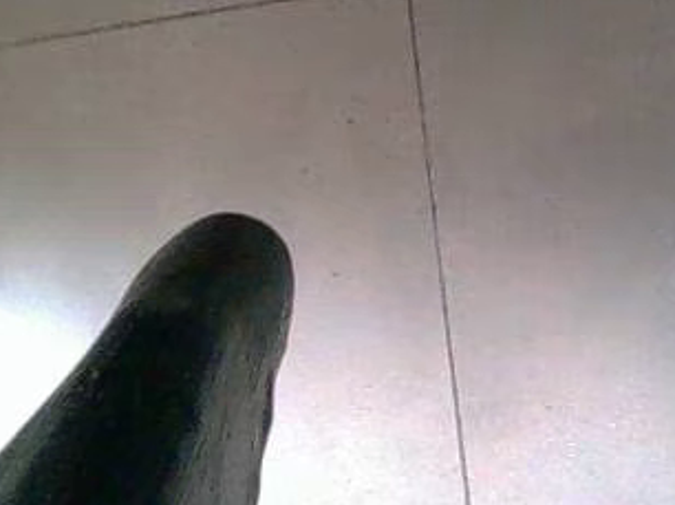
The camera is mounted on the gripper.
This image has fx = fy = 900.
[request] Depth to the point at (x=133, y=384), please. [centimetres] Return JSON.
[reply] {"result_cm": 7.0}
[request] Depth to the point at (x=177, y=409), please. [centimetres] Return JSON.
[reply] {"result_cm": 6.8}
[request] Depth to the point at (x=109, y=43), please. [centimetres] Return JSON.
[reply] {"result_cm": 64.3}
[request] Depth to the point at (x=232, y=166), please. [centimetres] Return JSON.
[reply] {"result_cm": 62.9}
